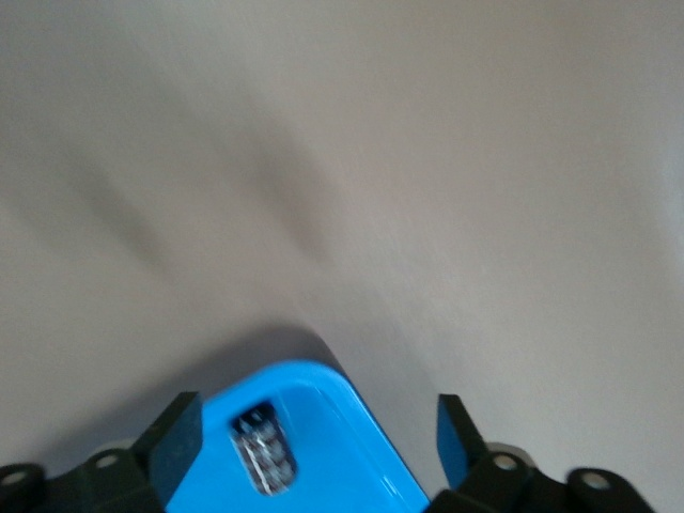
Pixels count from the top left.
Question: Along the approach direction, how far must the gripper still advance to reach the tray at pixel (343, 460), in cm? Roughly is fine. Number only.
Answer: 11

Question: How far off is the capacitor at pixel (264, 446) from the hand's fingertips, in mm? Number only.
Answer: 97

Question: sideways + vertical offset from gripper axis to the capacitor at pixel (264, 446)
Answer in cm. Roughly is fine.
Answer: 4 to the left / 5 down

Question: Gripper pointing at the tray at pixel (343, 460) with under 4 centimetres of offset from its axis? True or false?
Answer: False.

